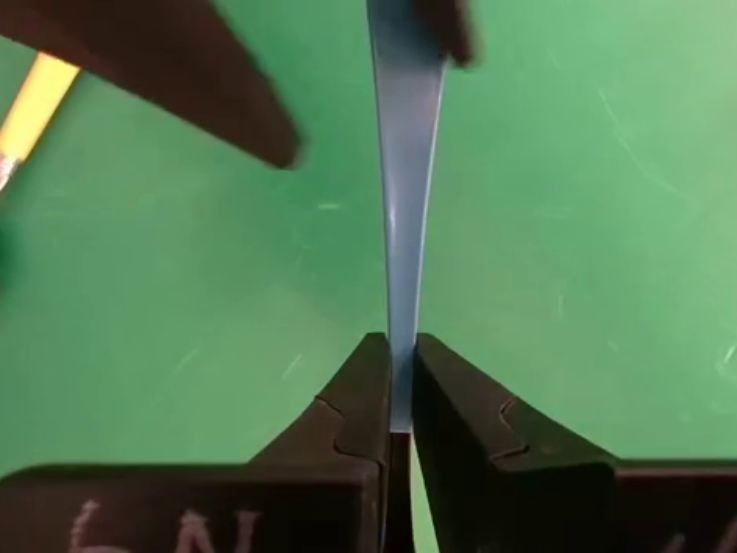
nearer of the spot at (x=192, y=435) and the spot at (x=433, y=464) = the spot at (x=433, y=464)
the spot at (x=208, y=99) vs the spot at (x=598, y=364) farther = the spot at (x=598, y=364)
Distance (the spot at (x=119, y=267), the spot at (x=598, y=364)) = 0.24 m
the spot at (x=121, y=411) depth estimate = 0.25 m
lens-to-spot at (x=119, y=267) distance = 0.24 m
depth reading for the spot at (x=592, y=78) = 0.24 m
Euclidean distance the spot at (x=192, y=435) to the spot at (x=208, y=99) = 0.20 m
